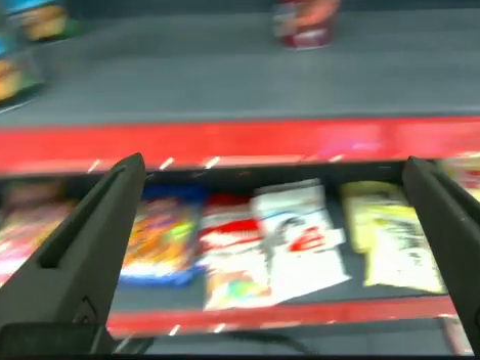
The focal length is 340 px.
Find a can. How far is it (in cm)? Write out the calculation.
Position in the image: (307, 8)
Edges: (275, 20), (333, 20)
Apparent span = 333 − 275 = 58 px
Physical span ≈ 7.3 cm
Distance from the camera = focal length × physical span ÷ apparent span = 340 × 7.3 ÷ 58 = 42.8 cm
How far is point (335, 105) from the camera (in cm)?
33.2
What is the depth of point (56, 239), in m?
0.085
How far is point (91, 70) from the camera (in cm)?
40.1
